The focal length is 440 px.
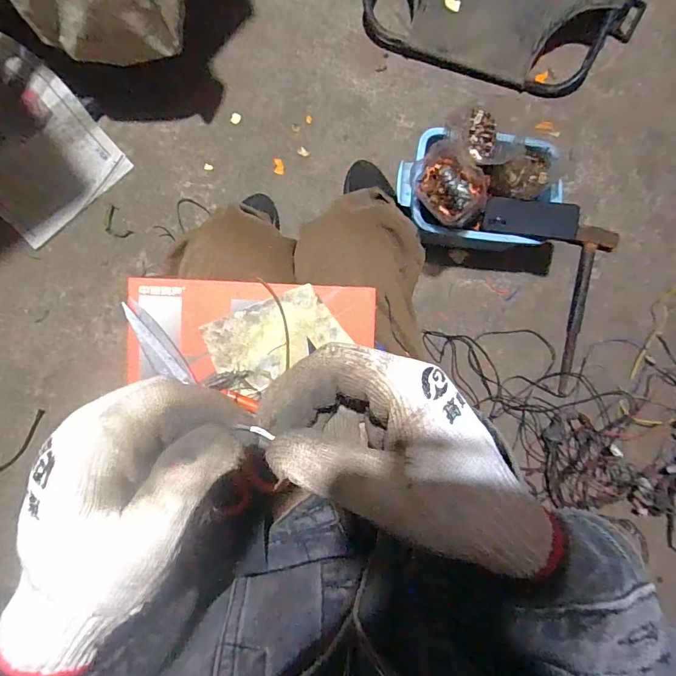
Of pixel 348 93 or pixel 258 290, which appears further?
pixel 348 93

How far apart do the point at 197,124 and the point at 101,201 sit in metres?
0.256

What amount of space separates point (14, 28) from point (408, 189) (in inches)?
30.79

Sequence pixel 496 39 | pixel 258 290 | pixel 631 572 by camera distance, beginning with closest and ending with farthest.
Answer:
pixel 631 572 → pixel 258 290 → pixel 496 39

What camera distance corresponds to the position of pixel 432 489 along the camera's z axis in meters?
0.184

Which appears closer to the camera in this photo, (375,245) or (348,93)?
(375,245)

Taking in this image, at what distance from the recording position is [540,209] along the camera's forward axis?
2.547 ft

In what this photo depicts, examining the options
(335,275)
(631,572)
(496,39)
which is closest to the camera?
(631,572)

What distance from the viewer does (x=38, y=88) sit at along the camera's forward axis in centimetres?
82.3

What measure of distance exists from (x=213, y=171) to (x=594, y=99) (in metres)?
0.817

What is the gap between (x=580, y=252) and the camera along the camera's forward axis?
896mm

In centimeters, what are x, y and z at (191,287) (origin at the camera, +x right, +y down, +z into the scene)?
(-12.5, -4.3, 37.1)

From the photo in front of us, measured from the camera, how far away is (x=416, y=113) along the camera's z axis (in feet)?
3.002

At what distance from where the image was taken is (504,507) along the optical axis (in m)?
0.192

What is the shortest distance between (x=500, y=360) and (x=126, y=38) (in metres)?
0.887

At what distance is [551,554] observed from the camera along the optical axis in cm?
20.3

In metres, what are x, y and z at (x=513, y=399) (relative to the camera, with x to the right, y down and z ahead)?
(0.368, 0.129, 0.915)

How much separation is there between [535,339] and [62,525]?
0.917 meters

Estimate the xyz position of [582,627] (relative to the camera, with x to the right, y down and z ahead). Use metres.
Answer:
(0.117, 0.138, 0.209)

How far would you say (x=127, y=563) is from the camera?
0.583 ft

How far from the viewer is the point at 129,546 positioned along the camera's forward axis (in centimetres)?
17.8

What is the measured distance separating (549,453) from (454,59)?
32.82 inches

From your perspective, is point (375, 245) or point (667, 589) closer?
point (375, 245)
